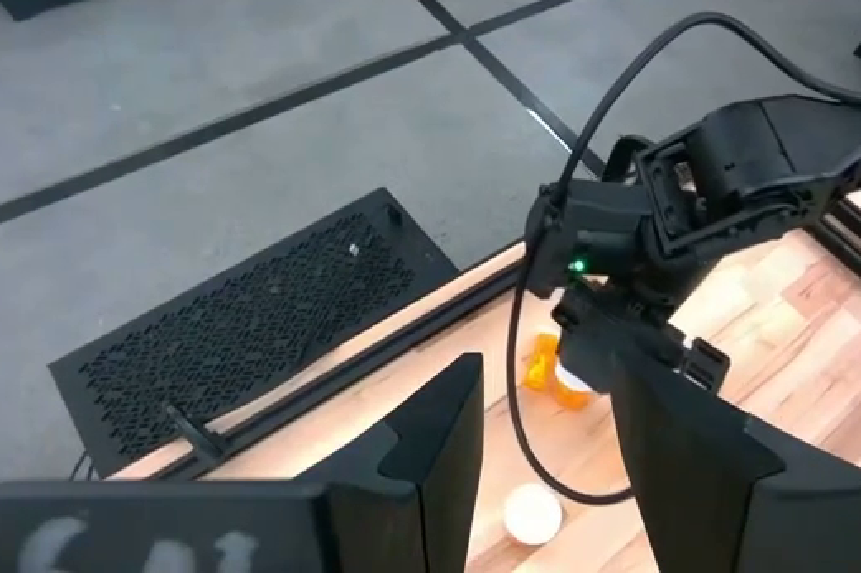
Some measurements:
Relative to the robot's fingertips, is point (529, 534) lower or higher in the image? lower
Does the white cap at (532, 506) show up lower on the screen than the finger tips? yes
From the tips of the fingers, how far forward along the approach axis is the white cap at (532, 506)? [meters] 0.246 meters
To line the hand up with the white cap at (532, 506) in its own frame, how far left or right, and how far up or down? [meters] right: 0.019 meters and down: 0.262 meters
